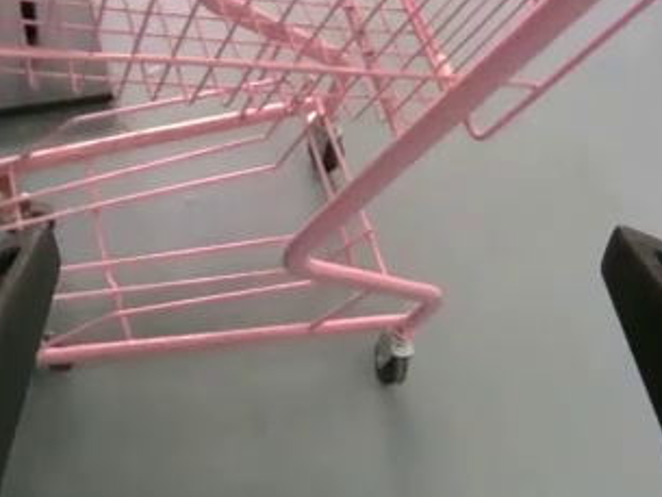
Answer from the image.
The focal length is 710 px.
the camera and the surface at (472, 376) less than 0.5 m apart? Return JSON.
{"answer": false}
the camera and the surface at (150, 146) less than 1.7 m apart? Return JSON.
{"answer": true}
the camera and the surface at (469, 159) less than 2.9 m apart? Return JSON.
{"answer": true}
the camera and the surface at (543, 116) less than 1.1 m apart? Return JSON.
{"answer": false}
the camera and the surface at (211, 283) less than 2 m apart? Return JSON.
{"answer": true}
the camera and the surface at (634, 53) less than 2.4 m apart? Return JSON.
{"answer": true}
